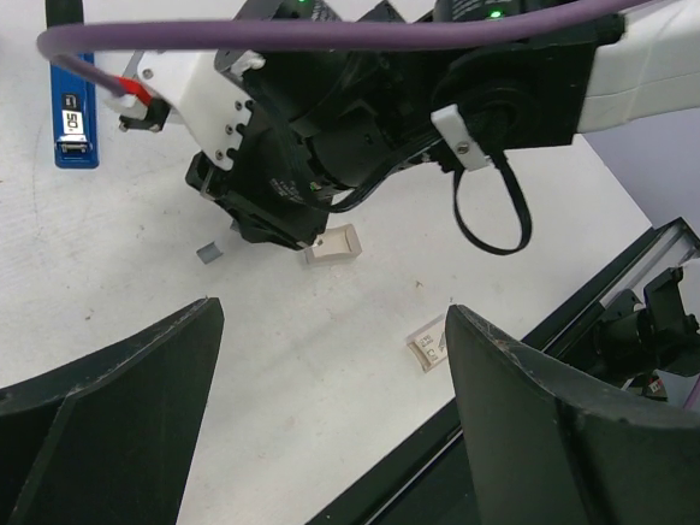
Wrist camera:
Question: From the camera's point of view, how much farther is point (226, 245) than point (545, 62)? Measure in millimetres.
Answer: 235 millimetres.

Question: Give me the depth of point (551, 310). Measure in millimetres.
Answer: 534 millimetres.

Question: How much extra depth does point (688, 236) have over point (181, 346)? Measure in millimetres.
Answer: 586 millimetres.

Question: Which is closest to the camera between point (241, 377) and point (493, 198)?
Answer: Point (241, 377).

Question: How far apart, point to point, are point (551, 310) and point (181, 346)? Measure in millimetres.
Answer: 498 millimetres.

